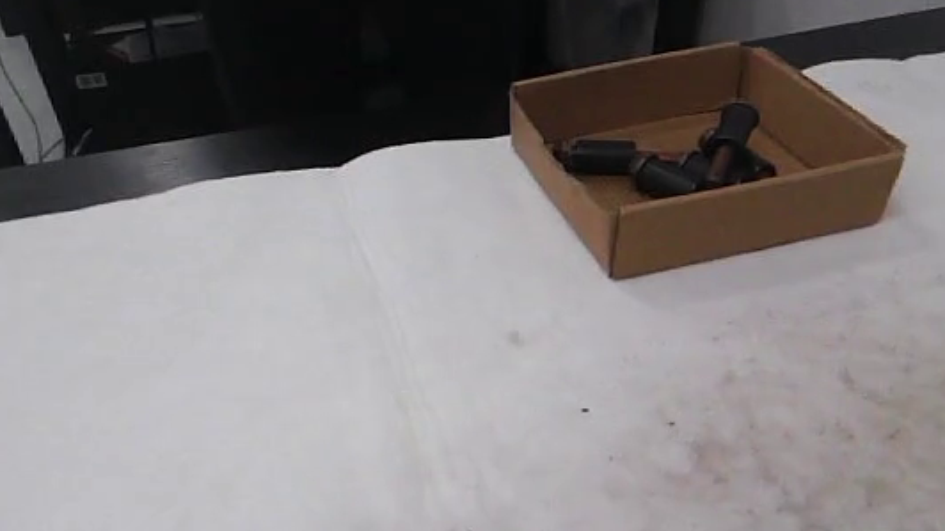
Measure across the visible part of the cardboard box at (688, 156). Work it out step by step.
True span ≈ 17.2 cm
Edges: (541, 186), (867, 120)
Span in the image = sqrt((867 - 541)^2 + (186 - 120)^2) = 333 px
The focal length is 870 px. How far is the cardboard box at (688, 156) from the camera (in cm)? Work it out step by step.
Distance from the camera = focal length * true span / span in the image = 870 * 17.2 / 333 = 44.9 cm
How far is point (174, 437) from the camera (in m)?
0.364
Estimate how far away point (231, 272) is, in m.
0.454
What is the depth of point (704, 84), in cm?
54.8
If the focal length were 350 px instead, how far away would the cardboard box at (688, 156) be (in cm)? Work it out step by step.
Distance from the camera = focal length * true span / span in the image = 350 * 17.2 / 333 = 18.1 cm
